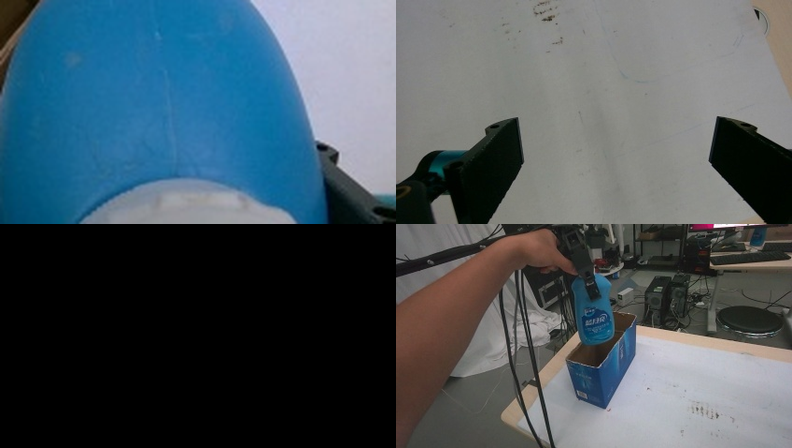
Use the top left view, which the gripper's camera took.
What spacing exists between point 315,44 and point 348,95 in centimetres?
5.1

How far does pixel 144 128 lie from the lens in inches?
3.17

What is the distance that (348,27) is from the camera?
435mm

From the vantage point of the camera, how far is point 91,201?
0.249ft

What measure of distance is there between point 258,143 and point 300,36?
0.36 metres

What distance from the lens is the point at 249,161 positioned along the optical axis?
8.5 cm

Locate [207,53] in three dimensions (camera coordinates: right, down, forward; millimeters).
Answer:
(1, -10, 91)

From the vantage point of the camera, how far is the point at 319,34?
1.417 feet

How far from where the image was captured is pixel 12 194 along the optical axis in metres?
0.08

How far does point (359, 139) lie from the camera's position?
0.44 m

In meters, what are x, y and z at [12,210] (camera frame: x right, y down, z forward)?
(-0.033, 0.017, 0.080)

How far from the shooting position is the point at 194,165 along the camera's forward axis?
8.0cm

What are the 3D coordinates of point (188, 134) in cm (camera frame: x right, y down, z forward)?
(-0.2, 0.4, 8.2)

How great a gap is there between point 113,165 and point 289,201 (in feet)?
0.11

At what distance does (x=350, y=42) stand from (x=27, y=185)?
393mm

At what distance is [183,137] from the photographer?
81mm

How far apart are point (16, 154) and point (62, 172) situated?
0.036ft
